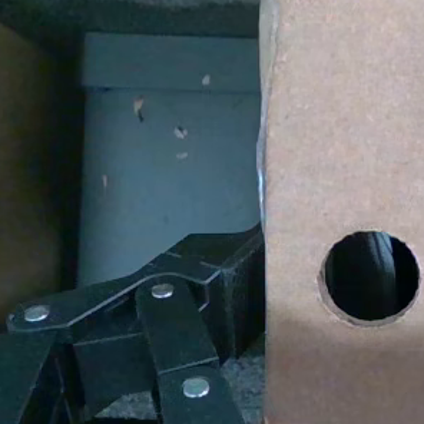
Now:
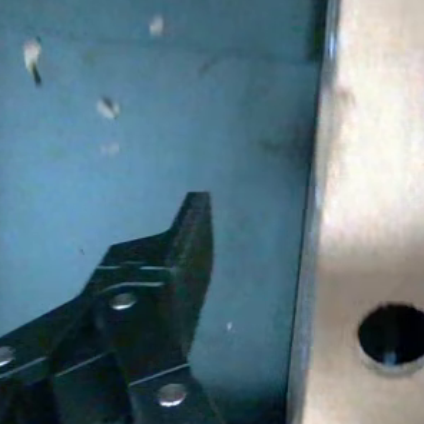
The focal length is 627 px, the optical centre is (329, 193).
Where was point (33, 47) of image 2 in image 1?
[139, 101]
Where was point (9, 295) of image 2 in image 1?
[123, 248]
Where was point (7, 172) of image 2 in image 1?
[123, 173]
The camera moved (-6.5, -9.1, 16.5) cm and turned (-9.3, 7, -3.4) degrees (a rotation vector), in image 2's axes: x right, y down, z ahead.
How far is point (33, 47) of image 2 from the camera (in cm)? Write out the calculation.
In image 1: (139, 101)
Lens distortion: small
Without the rotation = (139, 101) rotated by (9.3, -7, 3.4) degrees = (51, -28)
Parallax in y = -28 - 47 = -75 px
Pixels from centre = -28 - 193 = -221 px
Depth = (focal length * move down - pixels from centre * move ahead) / parallax = (627 * (-9.1) - (-221) * 16.5) / (-75) = (-5705.7 - (-3646.5)) / (-75) = -2059.2 / (-75) = 27.5 cm
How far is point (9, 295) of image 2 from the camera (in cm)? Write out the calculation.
In image 1: (123, 248)
Lens distortion: small
Without the rotation = (123, 248) rotated by (9.3, -7, 3.4) degrees = (34, 131)
Parallax in y = 131 - 295 = -164 px
Pixels from centre = 131 - 193 = -62 px
Depth = (focal length * move down - pixels from centre * move ahead) / parallax = (627 * (-9.1) - (-62) * 16.5) / (-164) = (-5705.7 - (-1023)) / (-164) = -4682.7 / (-164) = 28.6 cm
